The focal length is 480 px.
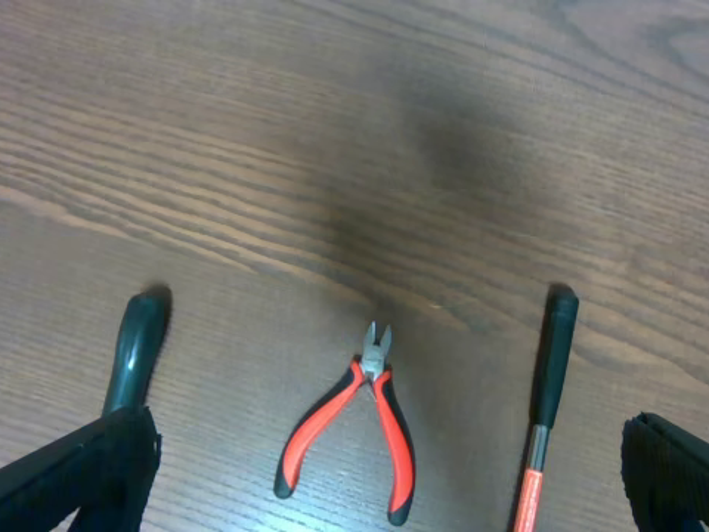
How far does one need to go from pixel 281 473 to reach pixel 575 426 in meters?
0.17

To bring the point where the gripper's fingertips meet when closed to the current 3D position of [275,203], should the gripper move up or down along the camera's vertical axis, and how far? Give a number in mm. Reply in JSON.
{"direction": "up", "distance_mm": 74}

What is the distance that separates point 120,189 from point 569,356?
0.30 meters

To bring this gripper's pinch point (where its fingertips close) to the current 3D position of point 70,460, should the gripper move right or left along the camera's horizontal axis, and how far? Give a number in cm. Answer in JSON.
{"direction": "left", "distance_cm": 4.9}

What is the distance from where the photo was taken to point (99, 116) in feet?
1.08

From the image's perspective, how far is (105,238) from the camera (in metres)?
0.31

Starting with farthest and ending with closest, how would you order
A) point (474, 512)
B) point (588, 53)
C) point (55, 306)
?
point (588, 53)
point (55, 306)
point (474, 512)

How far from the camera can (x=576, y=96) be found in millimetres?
328

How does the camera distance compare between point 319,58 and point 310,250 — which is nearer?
point 310,250

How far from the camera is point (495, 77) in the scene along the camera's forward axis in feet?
1.09

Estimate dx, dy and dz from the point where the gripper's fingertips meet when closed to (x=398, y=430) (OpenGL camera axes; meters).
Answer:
(0.018, -0.058, -0.171)

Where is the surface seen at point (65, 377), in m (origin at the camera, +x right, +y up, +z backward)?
(-0.166, -0.064, -0.288)

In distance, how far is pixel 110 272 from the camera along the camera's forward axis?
0.995 feet

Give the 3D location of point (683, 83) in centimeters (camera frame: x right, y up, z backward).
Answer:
(24.0, 13.3, -32.9)

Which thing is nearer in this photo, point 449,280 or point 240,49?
point 449,280

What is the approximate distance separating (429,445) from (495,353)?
0.07 metres

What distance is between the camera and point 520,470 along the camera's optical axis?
0.27 metres

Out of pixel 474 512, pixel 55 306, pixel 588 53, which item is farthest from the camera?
pixel 588 53

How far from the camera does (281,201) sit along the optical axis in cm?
31.2

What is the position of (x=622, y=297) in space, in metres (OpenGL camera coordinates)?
(0.171, -0.020, -0.292)

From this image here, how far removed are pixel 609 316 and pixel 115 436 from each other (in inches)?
11.26

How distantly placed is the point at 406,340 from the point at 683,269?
0.616 ft

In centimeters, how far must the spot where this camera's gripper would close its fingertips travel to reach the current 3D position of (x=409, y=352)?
19.5

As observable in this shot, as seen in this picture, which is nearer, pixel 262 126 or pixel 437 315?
pixel 437 315

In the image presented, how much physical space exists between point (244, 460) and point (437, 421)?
0.11 m

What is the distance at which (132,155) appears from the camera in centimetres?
32.2

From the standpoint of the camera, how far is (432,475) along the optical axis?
0.884 feet
